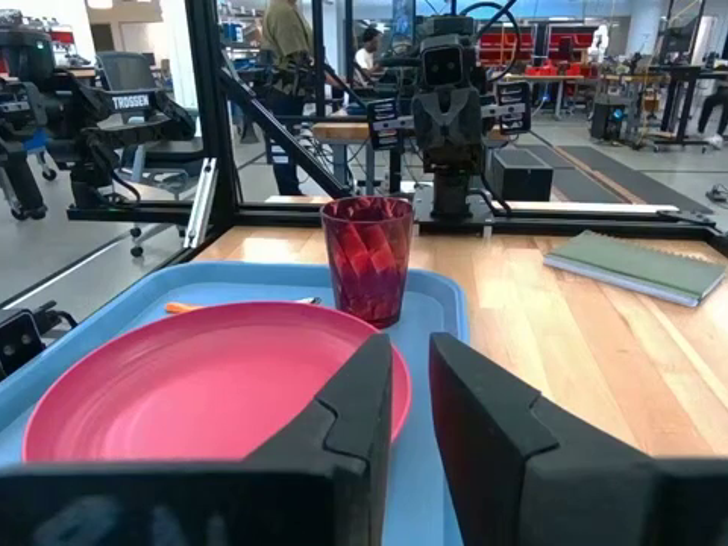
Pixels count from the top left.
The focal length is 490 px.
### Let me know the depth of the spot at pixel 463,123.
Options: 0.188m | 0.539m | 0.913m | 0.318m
0.539m

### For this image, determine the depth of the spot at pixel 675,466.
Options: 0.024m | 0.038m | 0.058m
0.038m

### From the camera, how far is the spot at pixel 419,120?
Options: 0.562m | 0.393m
0.562m

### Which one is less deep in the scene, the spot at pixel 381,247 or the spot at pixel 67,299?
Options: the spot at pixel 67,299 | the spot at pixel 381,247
the spot at pixel 381,247

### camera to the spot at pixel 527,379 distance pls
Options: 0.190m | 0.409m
0.409m

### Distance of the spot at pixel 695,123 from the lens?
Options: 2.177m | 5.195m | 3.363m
5.195m

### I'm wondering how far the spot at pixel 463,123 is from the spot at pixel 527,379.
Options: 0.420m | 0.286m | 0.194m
0.286m

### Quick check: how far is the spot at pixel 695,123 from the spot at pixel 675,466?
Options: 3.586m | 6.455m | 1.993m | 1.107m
6.455m

